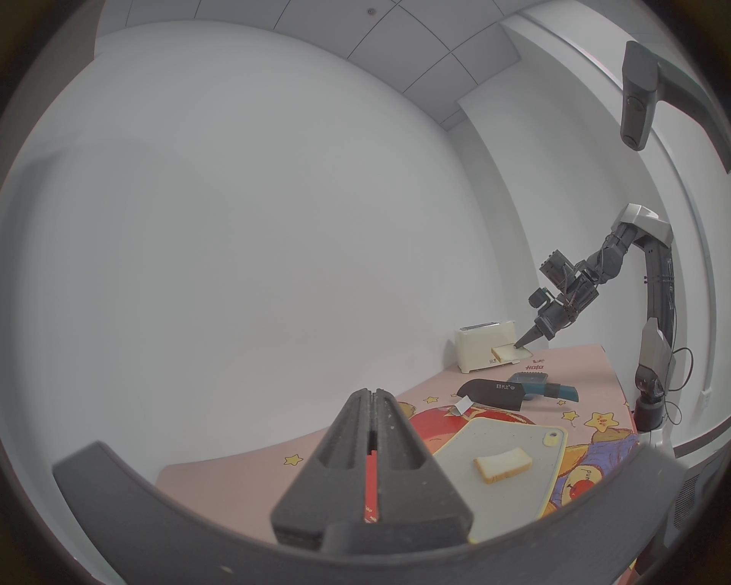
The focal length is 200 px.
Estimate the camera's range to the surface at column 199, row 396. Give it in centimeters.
It's roughly 29.3 centimeters from the lens.
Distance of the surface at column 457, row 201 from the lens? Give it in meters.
Its depth is about 1.241 meters.
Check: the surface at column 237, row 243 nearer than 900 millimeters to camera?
Yes.
